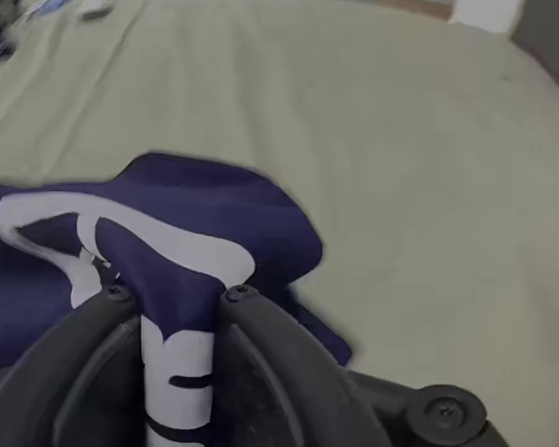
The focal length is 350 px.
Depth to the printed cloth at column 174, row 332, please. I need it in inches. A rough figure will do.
3 inches.
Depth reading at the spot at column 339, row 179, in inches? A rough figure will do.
15 inches.
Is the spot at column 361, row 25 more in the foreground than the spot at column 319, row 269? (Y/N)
N.
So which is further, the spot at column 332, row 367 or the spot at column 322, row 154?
The spot at column 322, row 154.
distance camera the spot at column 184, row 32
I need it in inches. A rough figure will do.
21 inches.
